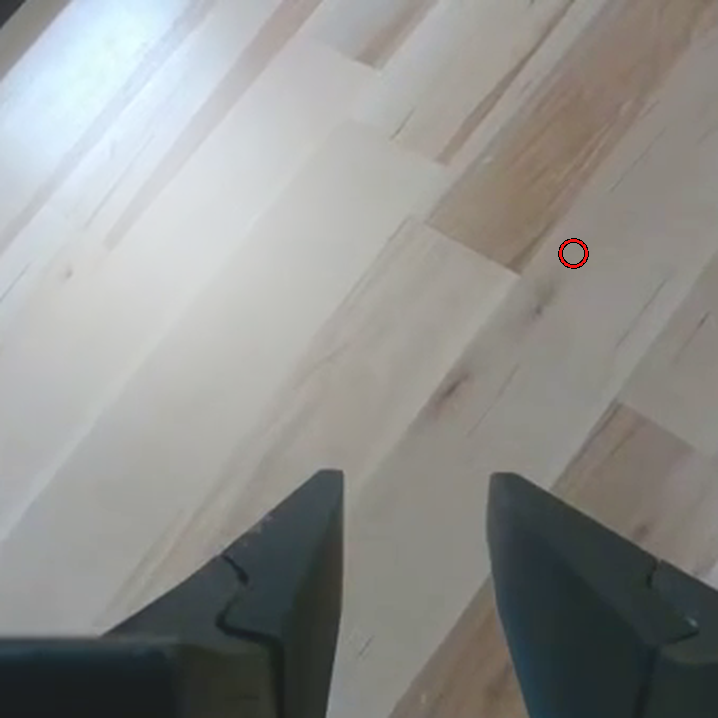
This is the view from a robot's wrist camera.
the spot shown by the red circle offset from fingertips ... Right: 5.3 cm / up: 2.3 cm / forward: 11.6 cm.
